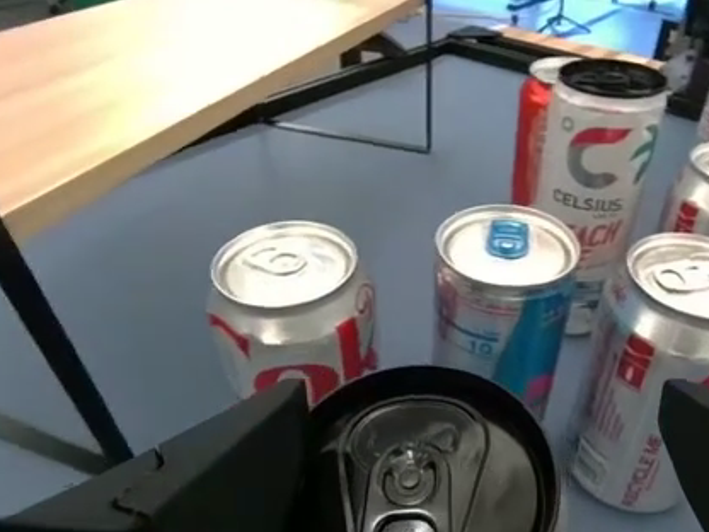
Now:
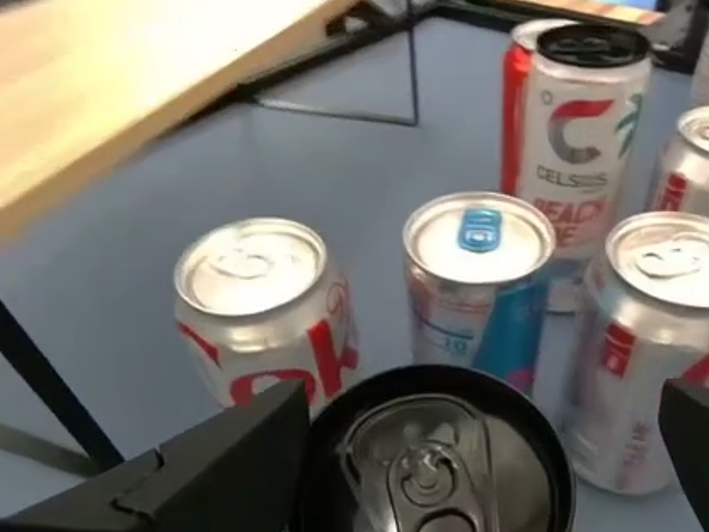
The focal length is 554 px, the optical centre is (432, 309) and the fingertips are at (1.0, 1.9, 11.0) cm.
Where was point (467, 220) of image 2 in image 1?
[495, 230]
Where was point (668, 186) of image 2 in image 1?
[680, 214]
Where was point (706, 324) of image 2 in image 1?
out of view
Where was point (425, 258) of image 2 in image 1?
[456, 261]
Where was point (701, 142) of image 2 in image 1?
out of view
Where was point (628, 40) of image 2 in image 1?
[645, 75]
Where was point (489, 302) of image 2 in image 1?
[518, 306]
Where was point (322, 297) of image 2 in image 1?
[352, 296]
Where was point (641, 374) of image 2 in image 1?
[657, 385]
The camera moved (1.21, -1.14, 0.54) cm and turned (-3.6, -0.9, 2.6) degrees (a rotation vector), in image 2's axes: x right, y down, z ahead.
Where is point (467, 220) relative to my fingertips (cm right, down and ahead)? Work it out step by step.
In image 1: (495, 230)
Lens distortion: small
Corrected for the turn = (495, 230) rotated by (3.6, 0.9, -2.6) degrees = (500, 191)
Disparity in x = 500 - 467 = 33 px
Pixels from centre = 500 - 432 = 68 px
Depth = (focal length × move right - pixels from centre × move ahead) / disparity = (554 × 1.21 - 68 × 0.54) / 33 = (670.34 - 36.72) / 33 = 633.62 / 33 = 19.2 cm
Right of the camera = (x - centre x) × depth / focal length = (467 - 432) × 19.2 / 554 = 1.2 cm
Down from the camera = (y - centre y) × depth / focal length = (220 - 309) × 19.2 / 554 = -3.1 cm
Offset = (right, down, depth) - fingertips = (1.2, -3.1, 19.2) - (1.0, 1.9, 11.0) = (0.2, -5.0, 8.2) cm
Is that point where the fingertips would close? no
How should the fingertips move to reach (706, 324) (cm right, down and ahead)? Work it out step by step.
In image 1: out of view, so can't triangulate
Depth by eye ≈ 18.3 cm
Right of the camera = (x - centre x) × depth / focal length = (706 - 432) × 18.3 / 554 = 9.1 cm
Down from the camera = (y - centre y) × depth / focal length = (324 - 309) × 18.3 / 554 = 0.5 cm
Offset = (right, down, depth) - fingertips = (9.1, 0.5, 18.3) - (1.0, 1.9, 11.0) = (8.1, -1.4, 7.3) cm
Is that point where the fingertips would close? no
